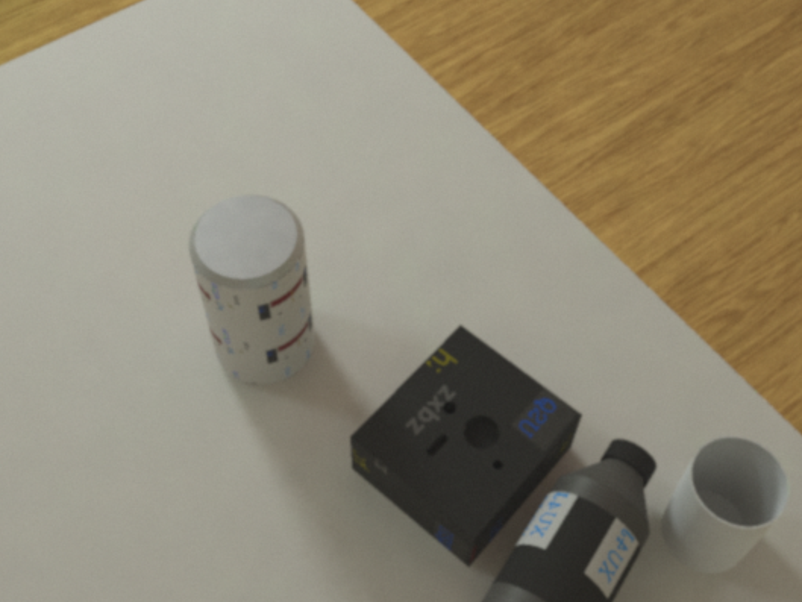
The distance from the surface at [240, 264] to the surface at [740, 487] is 318 mm.
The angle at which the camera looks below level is 58 deg.
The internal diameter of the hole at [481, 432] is 21 mm.
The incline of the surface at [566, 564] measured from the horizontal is 0 deg.
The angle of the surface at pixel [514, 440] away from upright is 90 deg.
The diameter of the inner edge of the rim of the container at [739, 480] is 51 mm.
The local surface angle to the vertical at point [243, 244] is 90 deg.
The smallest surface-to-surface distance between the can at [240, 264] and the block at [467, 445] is 70 mm.
